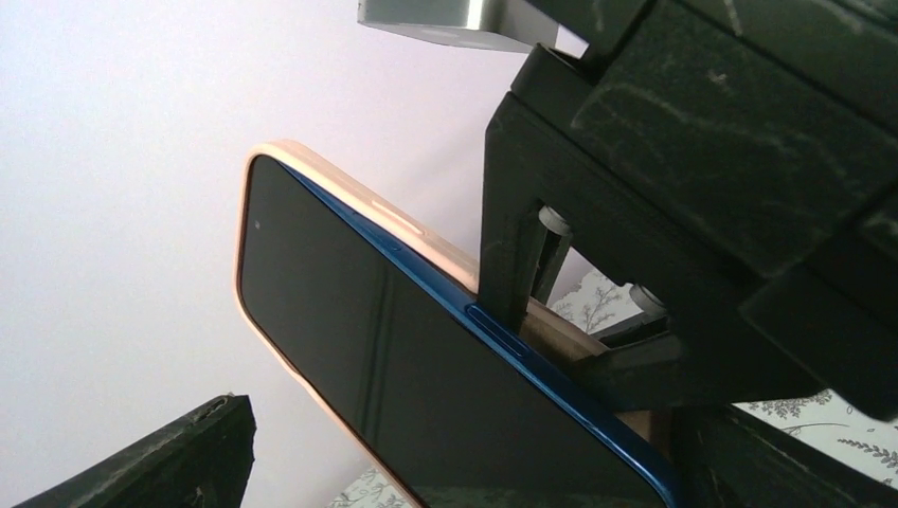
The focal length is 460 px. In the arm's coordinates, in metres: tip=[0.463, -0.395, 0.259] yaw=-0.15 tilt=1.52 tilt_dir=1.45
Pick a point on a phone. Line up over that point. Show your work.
Phone: at (424, 361)
Going straight down, the gripper lands at: (515, 488)
Offset right in the image ≈ -0.011 m
Offset up in the image ≈ 0.023 m
Image right, in the arm's axes = (cos(yaw), sin(yaw)) = (cos(-0.15), sin(-0.15)) = (0.989, -0.149)
Image up, in the arm's axes = (-sin(yaw), cos(yaw)) = (0.149, 0.989)
Move = offset right * image right + offset up * image up = -0.011 * (0.989, -0.149) + 0.023 * (0.149, 0.989) = (-0.007, 0.024) m
Target = tip + move = (0.463, -0.395) + (-0.007, 0.024) = (0.456, -0.371) m
Distance to move = sqrt((-0.007)^2 + 0.024^2) = 0.025 m
Lined up before the move (within 0.02 m)? 0.025 >= 0.02, so no
